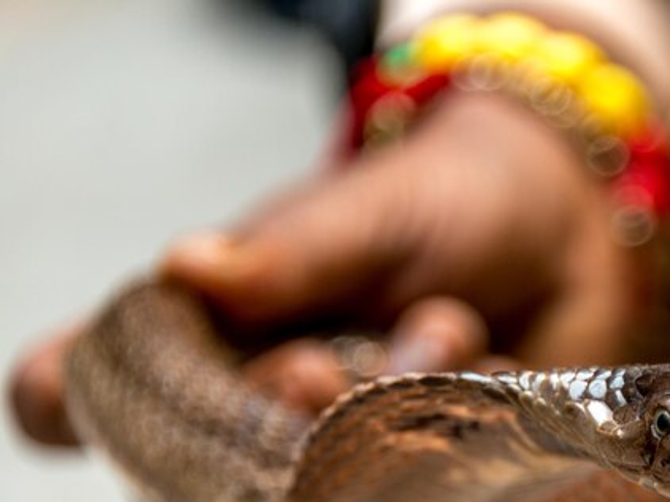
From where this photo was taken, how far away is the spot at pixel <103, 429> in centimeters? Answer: Estimated at 40.2 cm.
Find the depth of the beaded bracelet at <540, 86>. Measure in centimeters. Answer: Depth: 49.3 cm.
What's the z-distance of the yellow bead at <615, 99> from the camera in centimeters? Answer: The yellow bead at <615, 99> sits about 50.0 cm away.
